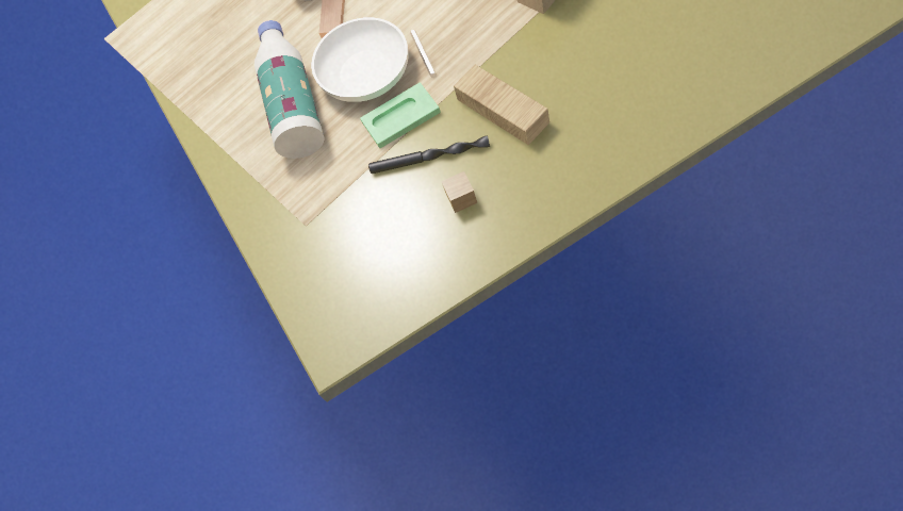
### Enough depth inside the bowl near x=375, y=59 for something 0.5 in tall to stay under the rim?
Yes.

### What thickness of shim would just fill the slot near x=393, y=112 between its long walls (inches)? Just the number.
0.7

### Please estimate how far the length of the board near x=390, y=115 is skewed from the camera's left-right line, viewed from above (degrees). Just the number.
30

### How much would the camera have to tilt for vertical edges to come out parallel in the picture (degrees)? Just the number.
62

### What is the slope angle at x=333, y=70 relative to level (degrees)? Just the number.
27

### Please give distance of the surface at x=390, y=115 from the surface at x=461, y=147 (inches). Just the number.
4.0

